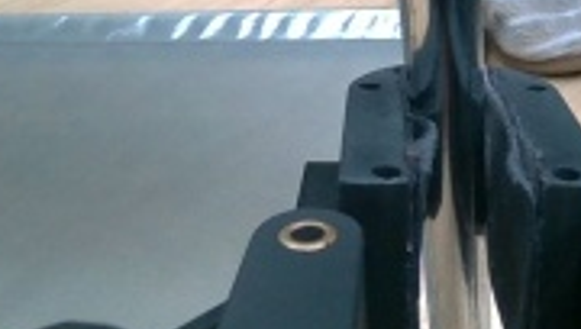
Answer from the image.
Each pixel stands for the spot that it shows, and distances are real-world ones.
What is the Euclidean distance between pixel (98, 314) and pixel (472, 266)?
Roughly 17.2 cm.
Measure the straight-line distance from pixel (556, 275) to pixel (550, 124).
That's roughly 2.0 cm.
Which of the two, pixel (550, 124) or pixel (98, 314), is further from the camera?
pixel (98, 314)
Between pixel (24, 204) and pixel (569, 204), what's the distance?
Roughly 26.1 cm.
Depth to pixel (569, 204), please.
Looks like 7.4 cm.
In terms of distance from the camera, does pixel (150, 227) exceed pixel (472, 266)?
Yes
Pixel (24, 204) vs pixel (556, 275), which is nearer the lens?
Pretty sure it's pixel (556, 275).
